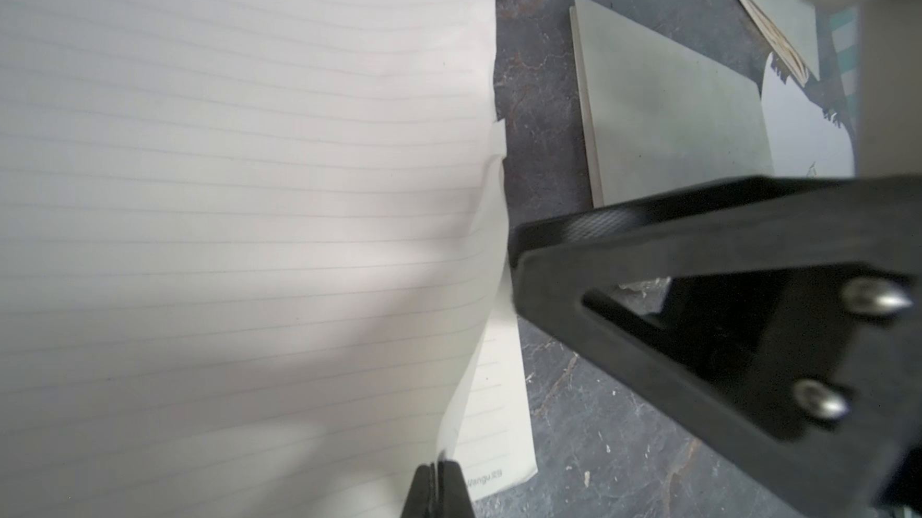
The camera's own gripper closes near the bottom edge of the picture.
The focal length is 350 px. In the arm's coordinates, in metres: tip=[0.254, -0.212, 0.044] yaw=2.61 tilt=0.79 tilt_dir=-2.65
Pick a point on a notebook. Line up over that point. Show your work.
Notebook: at (219, 334)
Going straight down, the gripper lands at: (390, 458)
Offset right in the picture ≈ -0.055 m
Offset up in the picture ≈ 0.040 m
Picture right, in the arm's axes = (cos(yaw), sin(yaw)) = (cos(2.61), sin(2.61)) = (-0.862, 0.507)
Picture up, in the arm's axes = (-sin(yaw), cos(yaw)) = (-0.507, -0.862)
Move = offset right × picture right + offset up × picture up = -0.055 × (-0.862, 0.507) + 0.040 × (-0.507, -0.862) = (0.027, -0.062) m
Goal = tip + move = (0.254, -0.212) + (0.027, -0.062) = (0.281, -0.274) m
Length of the move = √(0.027² + (-0.062)²) = 0.068 m
Lined up already (within 0.02 m)? 0.068 ≥ 0.02, so no
